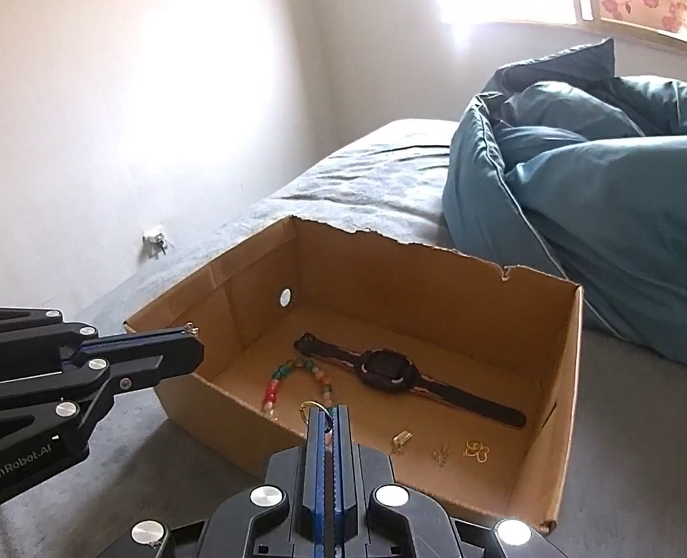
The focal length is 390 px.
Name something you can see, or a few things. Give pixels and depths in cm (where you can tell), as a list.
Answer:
- black watch (387, 369): 33.7 cm
- open cardboard box (570, 366): 20.8 cm
- coloured bead bracelet (287, 382)
- small gold ring (310, 410)
- bunched blue duvet (670, 215)

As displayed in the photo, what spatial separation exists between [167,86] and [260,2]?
643mm

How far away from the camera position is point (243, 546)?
0.06 meters

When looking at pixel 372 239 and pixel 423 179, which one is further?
pixel 423 179

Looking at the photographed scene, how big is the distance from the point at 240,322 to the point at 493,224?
1.046 ft

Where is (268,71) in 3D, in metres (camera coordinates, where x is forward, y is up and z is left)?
(1.548, 0.952, 0.330)

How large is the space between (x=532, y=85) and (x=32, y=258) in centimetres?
136.0

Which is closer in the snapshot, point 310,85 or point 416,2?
point 416,2

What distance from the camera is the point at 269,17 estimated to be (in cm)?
145.4

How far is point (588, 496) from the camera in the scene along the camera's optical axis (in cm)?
21.6

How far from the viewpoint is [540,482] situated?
16.6 cm

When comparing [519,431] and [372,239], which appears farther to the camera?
[372,239]

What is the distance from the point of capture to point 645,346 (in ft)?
1.13

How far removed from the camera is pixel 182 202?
136.5cm

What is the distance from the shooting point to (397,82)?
1742mm

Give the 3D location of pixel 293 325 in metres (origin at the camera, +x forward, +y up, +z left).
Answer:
(0.415, -0.050, 0.054)

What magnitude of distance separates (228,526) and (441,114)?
1943 millimetres

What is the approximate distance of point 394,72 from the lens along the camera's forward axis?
1712 millimetres
